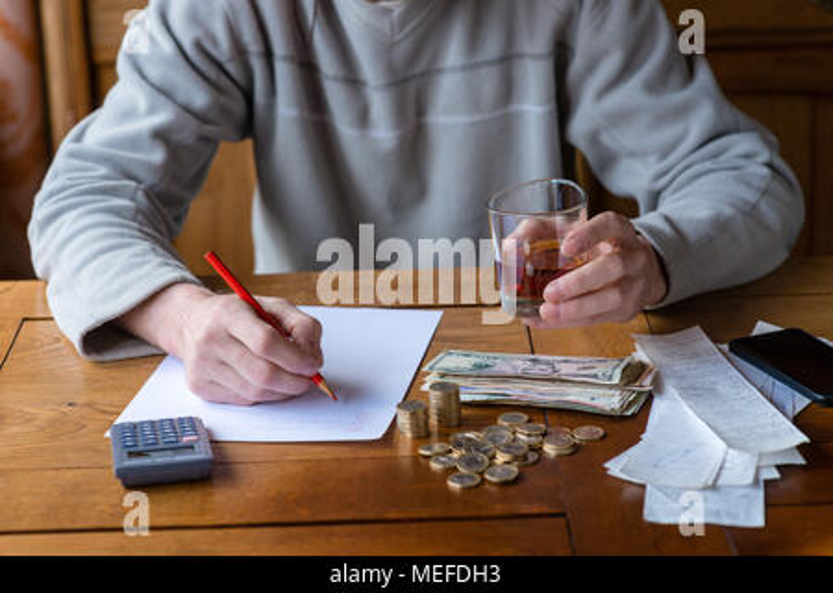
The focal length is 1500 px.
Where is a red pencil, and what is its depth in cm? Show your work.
Location: (260, 312)
Edges: (208, 252), (337, 399)
Size in pixels = sqrt((337 - 208)**2 + (399 - 252)**2) = 196 px
True size ~ 14.1 cm
Depth = focal length * true size / size in pixels = 1500 * 14.1 / 196 = 107.9 cm
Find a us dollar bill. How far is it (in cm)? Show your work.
Location: (537, 367)
Edges: (430, 362), (641, 371)
Size in pixels = sqrt((641 - 430)**2 + (371 - 362)**2) = 211 px
True size ~ 15.0 cm
Depth = focal length * true size / size in pixels = 1500 * 15.0 / 211 = 106.6 cm
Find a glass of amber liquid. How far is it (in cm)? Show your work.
Location: (534, 239)
Edges: (513, 314), (548, 180)
Size in pixels = sqrt((548 - 513)**2 + (314 - 180)**2) = 138 px
True size ~ 9.9 cm
Depth = focal length * true size / size in pixels = 1500 * 9.9 / 138 = 107.6 cm
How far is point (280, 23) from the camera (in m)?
1.376
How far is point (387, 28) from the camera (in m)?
1.385
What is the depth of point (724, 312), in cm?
118.5
